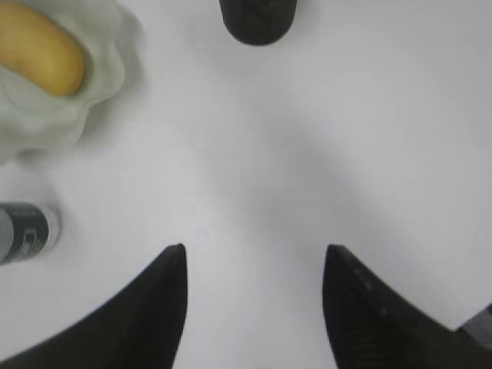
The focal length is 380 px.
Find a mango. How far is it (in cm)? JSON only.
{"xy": [41, 49], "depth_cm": 35.8}
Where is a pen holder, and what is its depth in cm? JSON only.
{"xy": [258, 19], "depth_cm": 35.9}
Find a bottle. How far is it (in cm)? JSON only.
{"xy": [22, 230], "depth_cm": 32.8}
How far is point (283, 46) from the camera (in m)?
0.398
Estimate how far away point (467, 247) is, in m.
0.371
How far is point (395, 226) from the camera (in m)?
0.376
